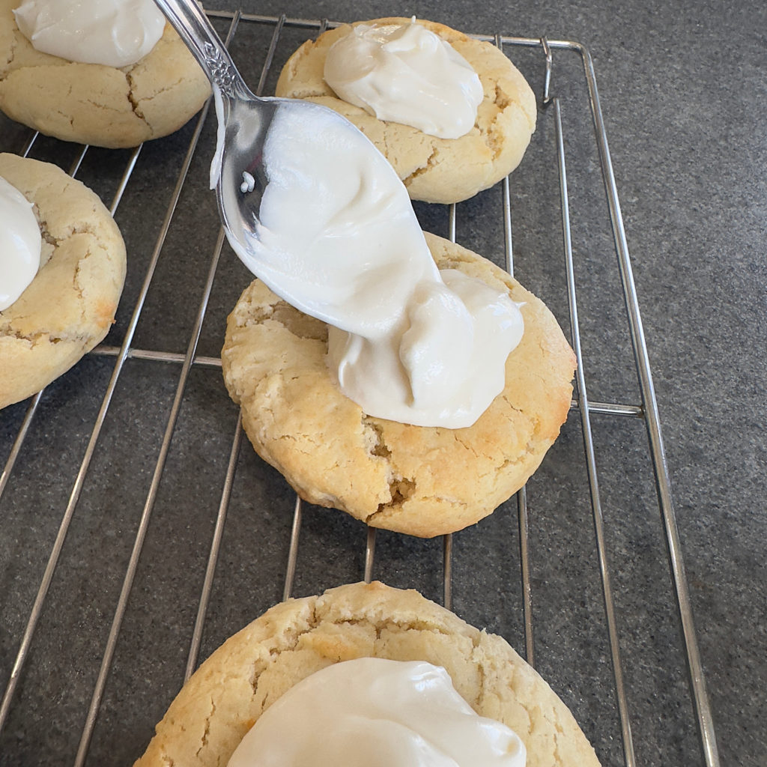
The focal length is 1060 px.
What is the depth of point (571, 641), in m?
0.274
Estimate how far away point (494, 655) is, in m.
0.235
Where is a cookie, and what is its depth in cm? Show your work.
Location: (381, 446)
Edges: (231, 394), (556, 434)
Size in the image = sqrt((556 - 231)^2 + (434 - 394)^2) = 327 px
Actual size: about 8.3 cm
Distance = focal length * actual size / size in the image = 1060 * 8.3 / 327 = 26.9 cm
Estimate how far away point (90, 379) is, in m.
0.307
